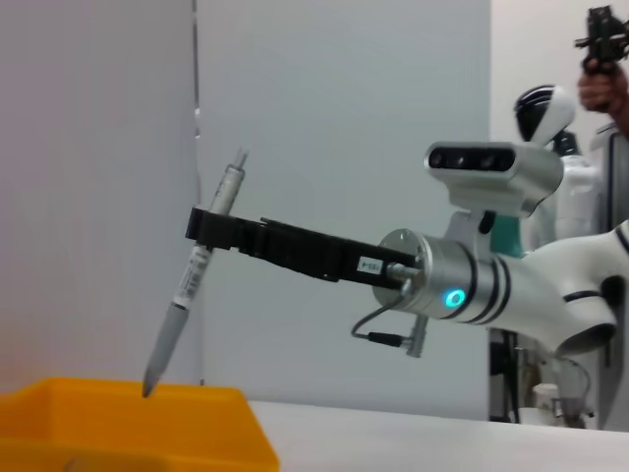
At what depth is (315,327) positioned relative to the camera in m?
0.840

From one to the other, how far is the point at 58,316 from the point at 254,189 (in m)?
0.351

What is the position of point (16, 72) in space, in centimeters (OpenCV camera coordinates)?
(-24.3, -13.9, 50.4)

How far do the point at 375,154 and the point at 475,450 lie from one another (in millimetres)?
386

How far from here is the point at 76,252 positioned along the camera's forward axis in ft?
1.921

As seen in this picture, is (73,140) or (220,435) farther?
(73,140)

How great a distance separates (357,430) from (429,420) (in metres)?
0.103

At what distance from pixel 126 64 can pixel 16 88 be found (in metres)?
0.184

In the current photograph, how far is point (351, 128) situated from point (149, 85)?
0.265m

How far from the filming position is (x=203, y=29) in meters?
0.834

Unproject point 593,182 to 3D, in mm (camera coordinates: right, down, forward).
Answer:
(877, -173, 1859)

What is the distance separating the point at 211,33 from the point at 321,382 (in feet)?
1.669

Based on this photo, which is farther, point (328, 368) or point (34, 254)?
point (328, 368)

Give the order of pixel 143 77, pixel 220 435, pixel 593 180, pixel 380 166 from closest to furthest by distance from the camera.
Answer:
pixel 220 435 → pixel 143 77 → pixel 380 166 → pixel 593 180

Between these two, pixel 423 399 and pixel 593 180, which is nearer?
pixel 423 399

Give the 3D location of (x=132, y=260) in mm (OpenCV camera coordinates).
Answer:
(-200, 25, 685)

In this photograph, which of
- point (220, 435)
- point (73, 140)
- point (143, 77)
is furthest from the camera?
point (143, 77)

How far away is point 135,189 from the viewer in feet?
2.265

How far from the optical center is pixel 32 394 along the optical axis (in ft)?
1.671

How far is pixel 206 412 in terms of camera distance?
0.509m

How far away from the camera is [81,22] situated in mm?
588

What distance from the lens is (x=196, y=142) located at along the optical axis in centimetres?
84.8

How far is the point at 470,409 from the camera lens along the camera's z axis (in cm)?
80.9
